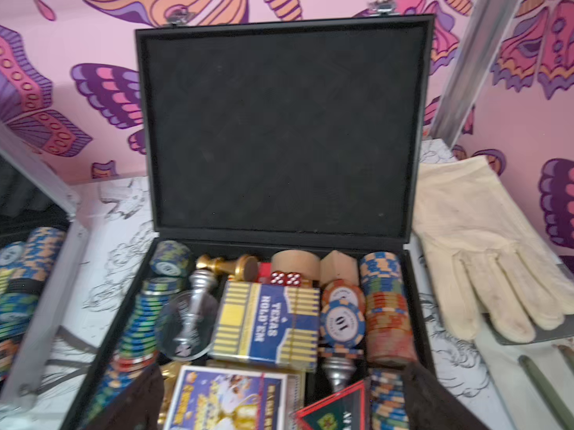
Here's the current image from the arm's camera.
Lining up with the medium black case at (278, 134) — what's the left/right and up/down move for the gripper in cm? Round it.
1 centimetre to the left and 5 centimetres up
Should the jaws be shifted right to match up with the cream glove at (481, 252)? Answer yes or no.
Yes
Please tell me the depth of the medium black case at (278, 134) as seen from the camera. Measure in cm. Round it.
About 28 centimetres
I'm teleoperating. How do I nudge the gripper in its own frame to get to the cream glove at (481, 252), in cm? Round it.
21 centimetres right, 6 centimetres down and 18 centimetres forward
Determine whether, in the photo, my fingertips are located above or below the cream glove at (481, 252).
Below
